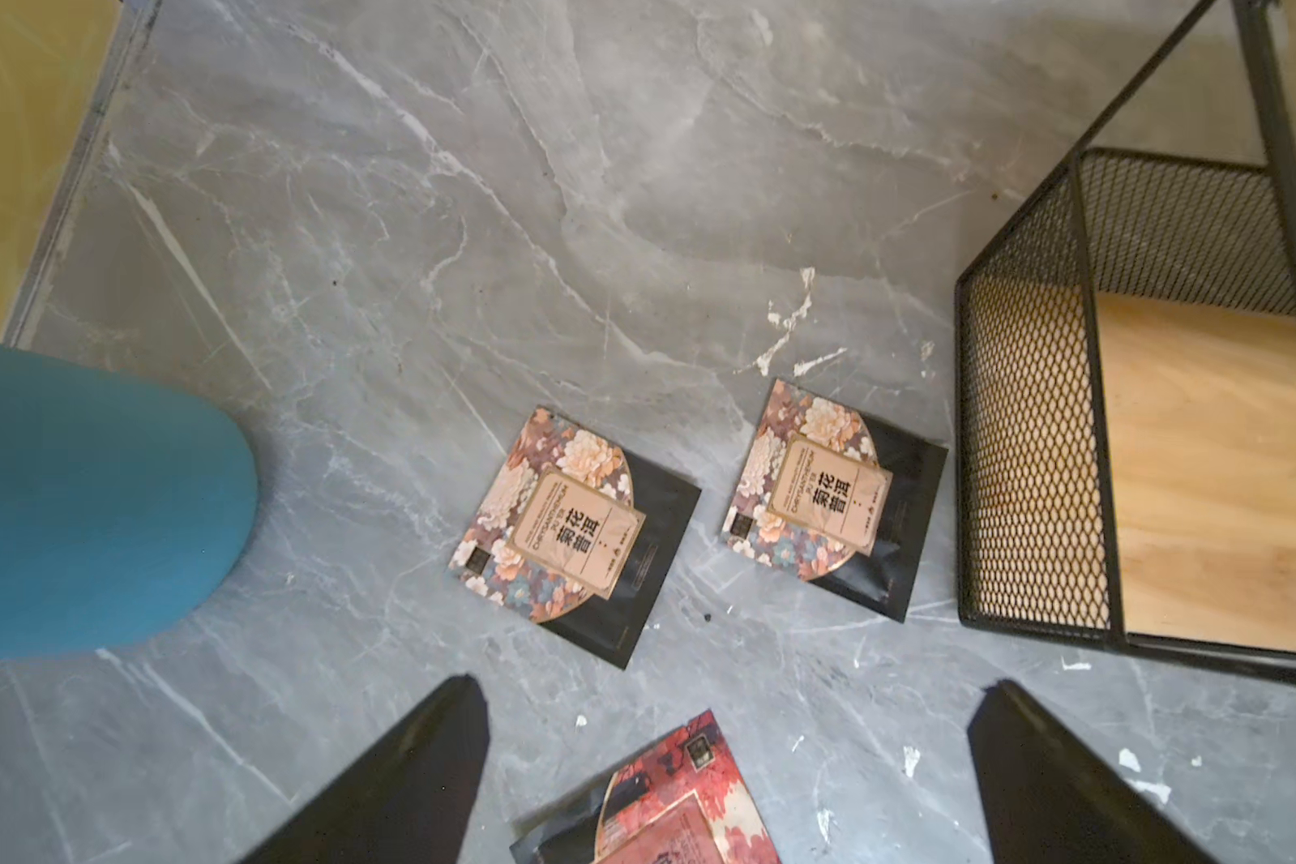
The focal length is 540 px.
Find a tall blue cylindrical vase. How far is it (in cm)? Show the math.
Position in the image: (97, 475)
Opposite edges: (98, 370), (98, 646)
Apparent size = 646 - 370 = 276 px
Real size ~ 9.4 cm
Distance = focal length * real size / apparent size = 540 * 9.4 / 276 = 18.4 cm
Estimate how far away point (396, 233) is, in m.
0.275
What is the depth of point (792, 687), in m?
0.233
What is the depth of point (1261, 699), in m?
0.241
